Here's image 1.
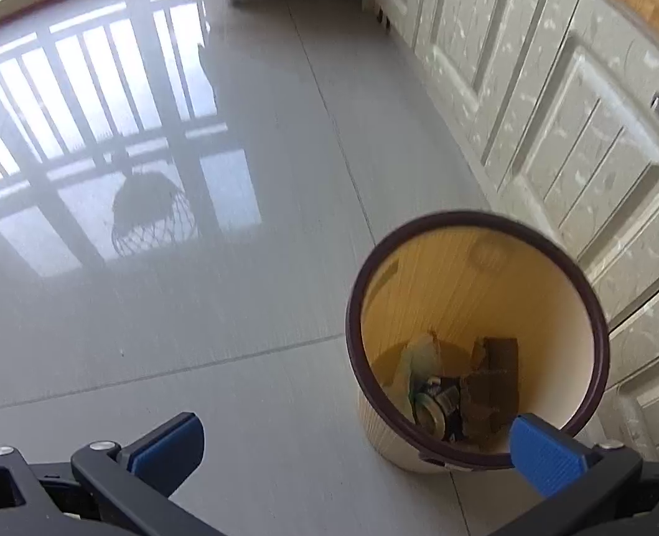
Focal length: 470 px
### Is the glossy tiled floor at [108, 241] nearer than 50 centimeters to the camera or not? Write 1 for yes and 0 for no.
0

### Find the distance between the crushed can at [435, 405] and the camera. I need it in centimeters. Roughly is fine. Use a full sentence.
The range from the camera to the crushed can at [435, 405] is 51 centimeters.

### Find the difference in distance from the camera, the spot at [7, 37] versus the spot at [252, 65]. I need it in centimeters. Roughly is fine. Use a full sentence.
The depth offset of the spot at [7, 37] relative to the spot at [252, 65] is 22 centimeters.

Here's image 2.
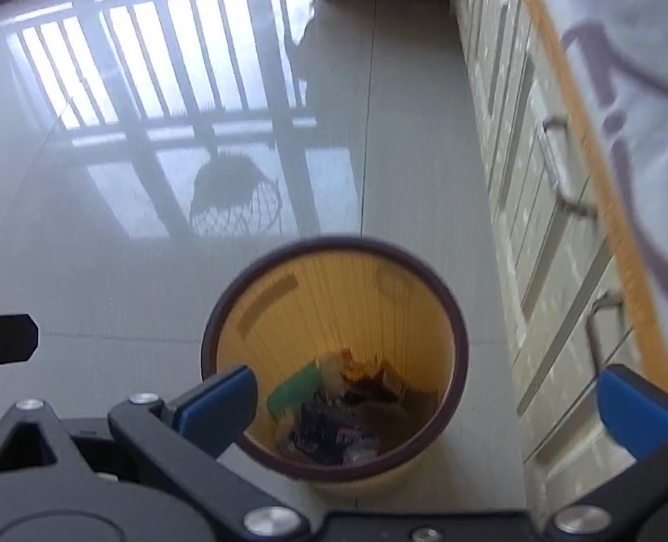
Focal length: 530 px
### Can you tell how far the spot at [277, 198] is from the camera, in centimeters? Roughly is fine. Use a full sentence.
Measured from the camera, the spot at [277, 198] is 94 centimeters away.

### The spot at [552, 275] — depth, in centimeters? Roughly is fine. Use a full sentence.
From the lens, the spot at [552, 275] is about 44 centimeters away.

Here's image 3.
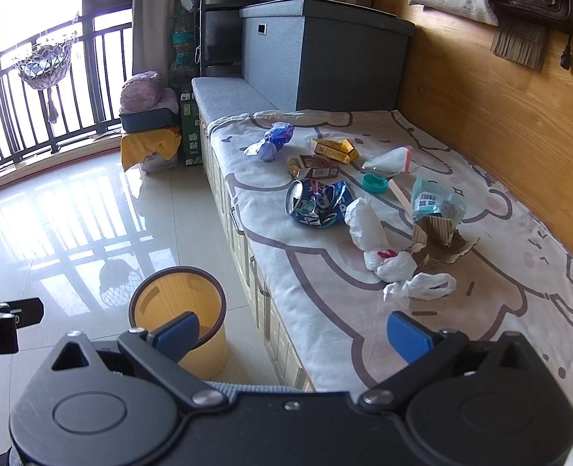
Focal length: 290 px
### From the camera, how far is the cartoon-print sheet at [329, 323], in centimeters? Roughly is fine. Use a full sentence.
The distance from the camera to the cartoon-print sheet at [329, 323] is 31 centimeters.

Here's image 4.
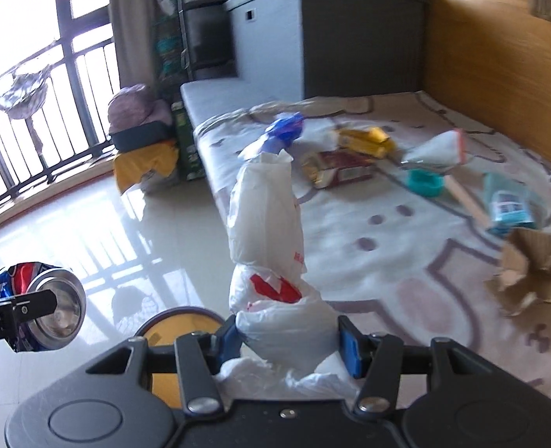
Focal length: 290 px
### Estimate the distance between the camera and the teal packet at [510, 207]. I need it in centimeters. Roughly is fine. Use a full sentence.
Measured from the camera, the teal packet at [510, 207] is 24 centimeters away.

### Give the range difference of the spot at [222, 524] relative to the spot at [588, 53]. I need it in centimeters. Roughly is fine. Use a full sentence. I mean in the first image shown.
Depth-wise, the spot at [222, 524] exceeds the spot at [588, 53] by 10 centimeters.

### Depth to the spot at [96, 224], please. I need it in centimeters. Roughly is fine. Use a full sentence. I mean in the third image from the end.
The spot at [96, 224] lies at roughly 96 centimeters from the camera.

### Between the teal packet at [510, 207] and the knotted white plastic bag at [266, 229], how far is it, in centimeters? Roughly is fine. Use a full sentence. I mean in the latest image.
The 3D distance between the knotted white plastic bag at [266, 229] and the teal packet at [510, 207] comes to 27 centimeters.

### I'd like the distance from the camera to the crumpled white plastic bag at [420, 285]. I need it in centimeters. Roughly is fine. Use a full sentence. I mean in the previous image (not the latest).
From where the picture was taken, the crumpled white plastic bag at [420, 285] is about 32 centimeters away.

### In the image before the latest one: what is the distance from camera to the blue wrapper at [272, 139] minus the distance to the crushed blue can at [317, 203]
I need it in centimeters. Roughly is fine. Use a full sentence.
The camera's distance to the blue wrapper at [272, 139] is greater than its distance to the crushed blue can at [317, 203] by 14 centimeters.

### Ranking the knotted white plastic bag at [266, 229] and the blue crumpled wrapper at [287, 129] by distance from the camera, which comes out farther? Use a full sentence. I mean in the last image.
Between the knotted white plastic bag at [266, 229] and the blue crumpled wrapper at [287, 129], the object deeper in the scene is the blue crumpled wrapper.

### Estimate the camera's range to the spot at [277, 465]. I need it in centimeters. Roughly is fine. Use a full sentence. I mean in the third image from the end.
Relative to the camera, the spot at [277, 465] sits at a depth of 42 centimeters.

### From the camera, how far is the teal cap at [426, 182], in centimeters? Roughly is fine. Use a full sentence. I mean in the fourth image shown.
Looking through the camera, the teal cap at [426, 182] is about 36 centimeters away.

